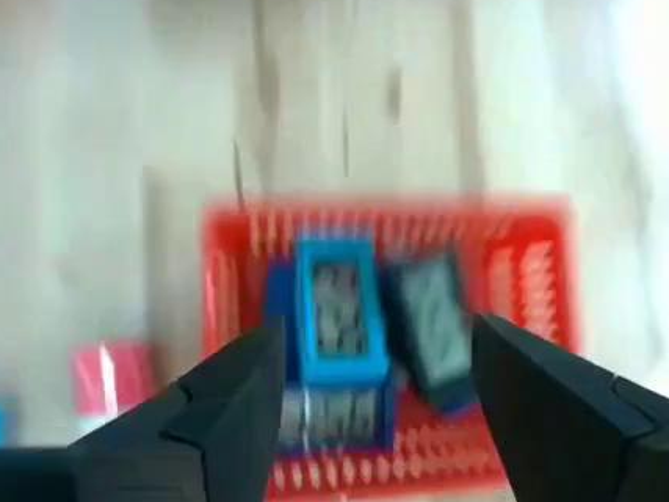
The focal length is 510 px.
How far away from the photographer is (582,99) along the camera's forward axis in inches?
11.51

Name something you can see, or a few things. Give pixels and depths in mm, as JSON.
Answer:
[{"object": "dark clip", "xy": [434, 345], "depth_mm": 211}, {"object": "blue clip", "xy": [342, 325], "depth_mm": 211}]

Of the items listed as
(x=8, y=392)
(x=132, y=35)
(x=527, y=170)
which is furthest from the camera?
(x=527, y=170)

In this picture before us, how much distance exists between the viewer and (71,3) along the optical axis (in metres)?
0.250

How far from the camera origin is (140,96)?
25.0 cm

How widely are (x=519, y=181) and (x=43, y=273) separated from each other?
244 millimetres

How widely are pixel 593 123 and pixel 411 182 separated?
118 millimetres

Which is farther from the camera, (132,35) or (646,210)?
(646,210)

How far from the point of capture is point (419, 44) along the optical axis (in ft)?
0.916

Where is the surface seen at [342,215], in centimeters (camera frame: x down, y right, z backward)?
(-1.4, 0.3, -21.0)

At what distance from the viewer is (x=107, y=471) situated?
0.123 feet

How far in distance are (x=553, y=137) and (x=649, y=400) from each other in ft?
0.814

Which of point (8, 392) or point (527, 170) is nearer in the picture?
point (8, 392)

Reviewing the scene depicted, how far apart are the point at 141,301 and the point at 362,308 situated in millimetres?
105

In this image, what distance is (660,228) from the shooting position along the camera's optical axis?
29.1cm

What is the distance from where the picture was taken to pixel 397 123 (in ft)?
0.890

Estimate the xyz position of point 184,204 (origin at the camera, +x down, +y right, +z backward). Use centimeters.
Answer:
(-2.2, -7.3, -24.7)

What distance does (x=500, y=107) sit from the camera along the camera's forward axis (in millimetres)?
283
